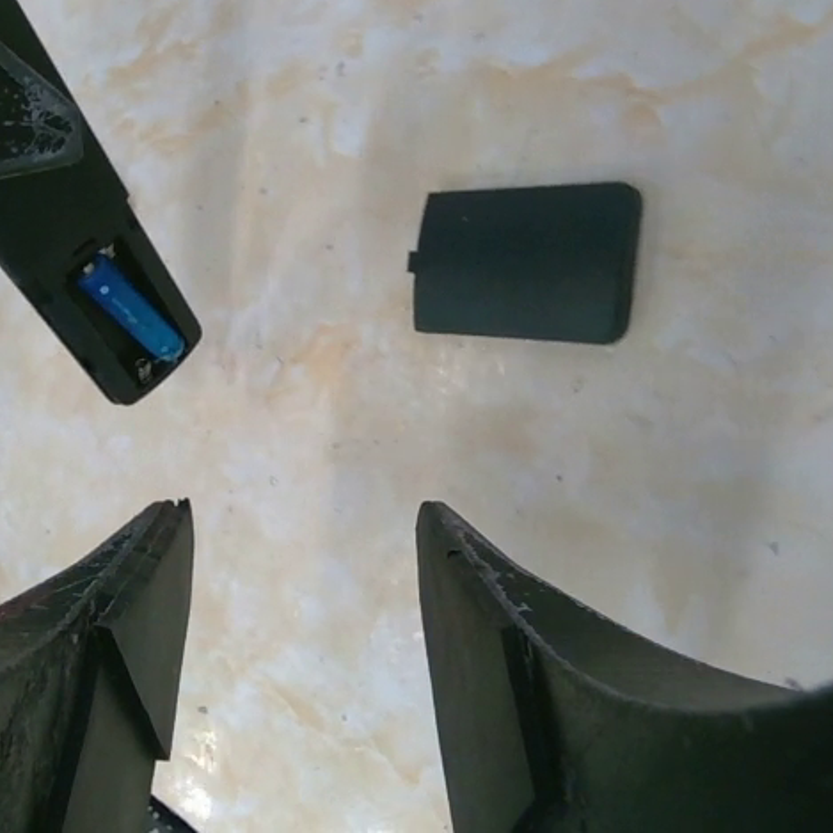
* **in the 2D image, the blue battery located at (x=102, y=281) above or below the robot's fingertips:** above
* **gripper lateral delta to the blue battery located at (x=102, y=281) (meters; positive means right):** -0.054
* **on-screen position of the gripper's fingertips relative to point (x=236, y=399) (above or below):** below
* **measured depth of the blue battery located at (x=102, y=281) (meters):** 0.205
